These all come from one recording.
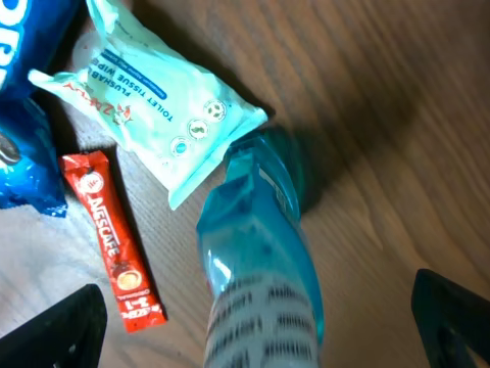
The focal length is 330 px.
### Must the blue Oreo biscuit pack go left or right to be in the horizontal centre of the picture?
Right.

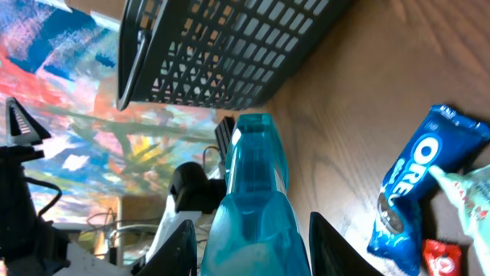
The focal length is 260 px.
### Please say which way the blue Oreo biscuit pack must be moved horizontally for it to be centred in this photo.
Left.

